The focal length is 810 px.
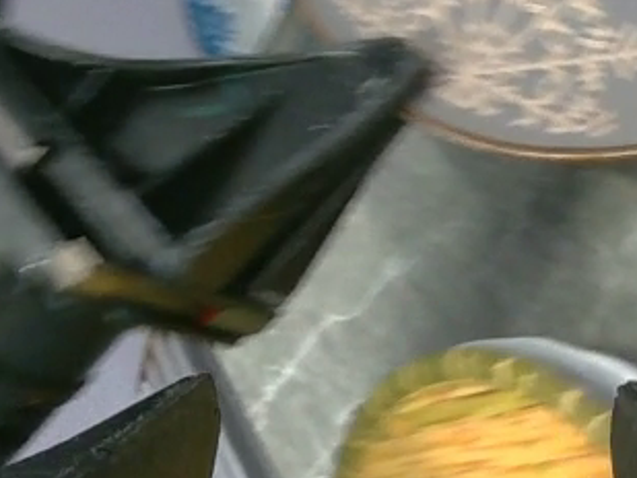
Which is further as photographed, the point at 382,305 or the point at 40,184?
the point at 382,305

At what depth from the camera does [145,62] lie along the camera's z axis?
0.226m

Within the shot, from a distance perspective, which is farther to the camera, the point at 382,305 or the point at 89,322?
the point at 382,305

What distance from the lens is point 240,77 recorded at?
22.3 centimetres

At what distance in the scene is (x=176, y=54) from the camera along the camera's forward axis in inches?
19.31

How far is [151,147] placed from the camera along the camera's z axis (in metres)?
0.225

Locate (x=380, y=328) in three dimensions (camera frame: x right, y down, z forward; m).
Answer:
(0.028, 0.040, 0.358)

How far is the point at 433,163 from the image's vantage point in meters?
0.319

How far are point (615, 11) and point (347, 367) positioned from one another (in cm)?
24.0

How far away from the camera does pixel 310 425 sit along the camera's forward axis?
1.381ft

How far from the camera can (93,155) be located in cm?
21.9

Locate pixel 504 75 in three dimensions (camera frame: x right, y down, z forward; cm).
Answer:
(4.5, -4.0, 19.7)

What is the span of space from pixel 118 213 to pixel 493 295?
143 mm

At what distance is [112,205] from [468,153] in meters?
0.143

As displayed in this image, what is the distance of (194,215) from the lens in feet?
0.705

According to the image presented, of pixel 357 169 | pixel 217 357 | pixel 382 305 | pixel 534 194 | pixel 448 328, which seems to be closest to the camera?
pixel 357 169

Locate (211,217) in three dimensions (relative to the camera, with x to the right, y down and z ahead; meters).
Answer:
(-0.026, -0.005, 0.211)

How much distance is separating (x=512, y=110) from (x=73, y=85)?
0.388 ft

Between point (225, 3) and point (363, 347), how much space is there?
166mm

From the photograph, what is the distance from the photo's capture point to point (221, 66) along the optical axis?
222 millimetres

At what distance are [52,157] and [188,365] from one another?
36.9cm

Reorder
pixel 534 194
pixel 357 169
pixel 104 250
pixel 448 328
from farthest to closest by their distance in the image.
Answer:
pixel 448 328
pixel 534 194
pixel 357 169
pixel 104 250
